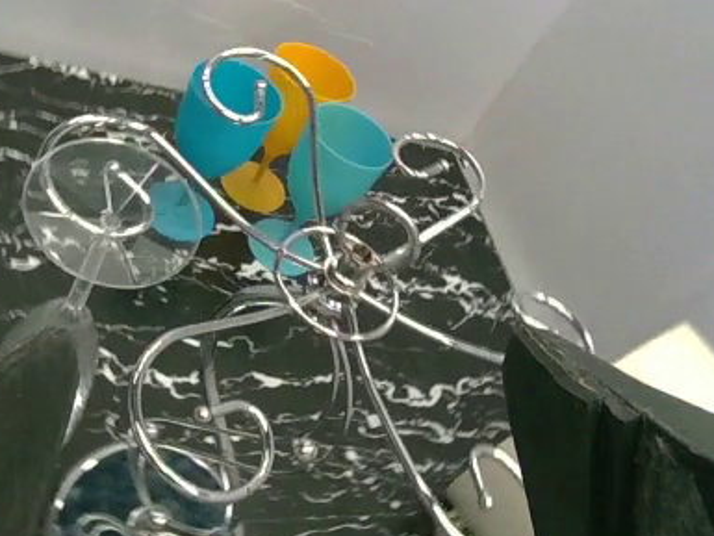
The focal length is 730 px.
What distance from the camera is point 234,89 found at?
64.2 cm

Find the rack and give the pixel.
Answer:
(347,260)

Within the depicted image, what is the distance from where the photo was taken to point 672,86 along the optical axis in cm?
78.6

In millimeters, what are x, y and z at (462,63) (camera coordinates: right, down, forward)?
(138, -267, 955)

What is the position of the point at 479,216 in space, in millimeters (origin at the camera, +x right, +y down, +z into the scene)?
(162, -69, 977)

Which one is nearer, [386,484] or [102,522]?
[102,522]

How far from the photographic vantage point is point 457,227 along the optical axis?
94.2 centimetres

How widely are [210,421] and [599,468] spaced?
533 mm

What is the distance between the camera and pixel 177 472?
0.547 metres

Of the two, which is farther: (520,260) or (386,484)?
(520,260)

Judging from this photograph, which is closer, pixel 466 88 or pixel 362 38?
pixel 362 38

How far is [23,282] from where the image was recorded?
0.596 metres

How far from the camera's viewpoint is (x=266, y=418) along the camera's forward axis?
2.073 feet

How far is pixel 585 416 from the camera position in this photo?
0.108m

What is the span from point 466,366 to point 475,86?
409mm

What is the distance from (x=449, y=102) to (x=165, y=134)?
409 millimetres

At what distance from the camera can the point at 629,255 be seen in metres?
0.811

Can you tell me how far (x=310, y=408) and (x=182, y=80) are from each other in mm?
430
